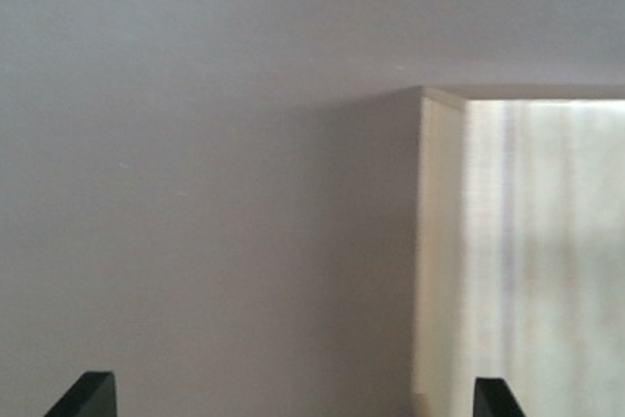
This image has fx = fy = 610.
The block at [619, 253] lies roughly 33.9cm from the fingertips.
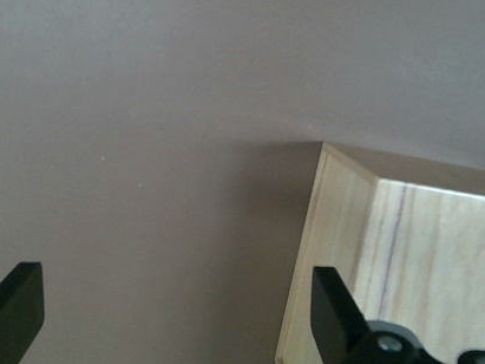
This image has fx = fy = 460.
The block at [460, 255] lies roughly 40.9cm from the fingertips.
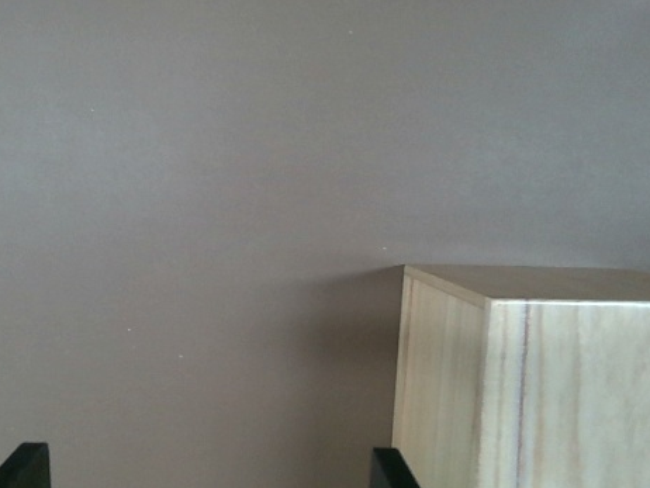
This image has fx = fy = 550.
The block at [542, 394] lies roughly 34.7cm from the fingertips.
